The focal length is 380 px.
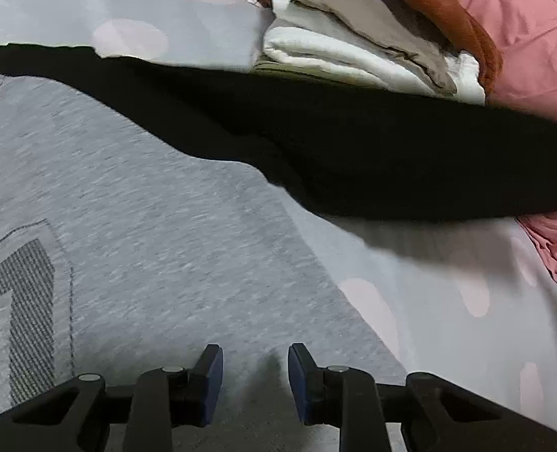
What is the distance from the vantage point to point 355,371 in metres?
0.098

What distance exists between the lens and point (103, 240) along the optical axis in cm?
17.2

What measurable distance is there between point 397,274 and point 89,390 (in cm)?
24.2

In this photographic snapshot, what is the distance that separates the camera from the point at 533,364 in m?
0.323

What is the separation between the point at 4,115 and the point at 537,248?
633mm

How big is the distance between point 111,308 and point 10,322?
4.7 cm

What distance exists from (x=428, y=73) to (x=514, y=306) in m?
0.261

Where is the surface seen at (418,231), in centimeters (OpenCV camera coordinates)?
(12.5, 0.3, 32.4)

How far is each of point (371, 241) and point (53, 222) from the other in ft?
0.707

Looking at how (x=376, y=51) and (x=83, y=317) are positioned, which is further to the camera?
(x=376, y=51)

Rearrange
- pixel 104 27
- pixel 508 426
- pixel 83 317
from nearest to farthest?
pixel 508 426 → pixel 83 317 → pixel 104 27

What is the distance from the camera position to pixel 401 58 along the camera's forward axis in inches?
12.97

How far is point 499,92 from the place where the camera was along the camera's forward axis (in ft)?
1.523

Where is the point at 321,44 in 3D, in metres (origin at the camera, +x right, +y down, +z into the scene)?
(0.039, -0.164, 0.314)

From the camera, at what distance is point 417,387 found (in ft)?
0.276

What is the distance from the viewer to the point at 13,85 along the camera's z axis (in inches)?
7.39

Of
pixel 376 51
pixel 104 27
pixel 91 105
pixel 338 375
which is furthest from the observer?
pixel 376 51

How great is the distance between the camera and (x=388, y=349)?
0.231 meters

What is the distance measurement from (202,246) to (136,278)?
0.141 feet

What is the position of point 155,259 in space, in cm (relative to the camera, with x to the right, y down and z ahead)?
(-6.1, 1.6, 18.0)

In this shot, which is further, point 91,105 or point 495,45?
point 495,45

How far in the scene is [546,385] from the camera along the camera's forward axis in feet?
1.049
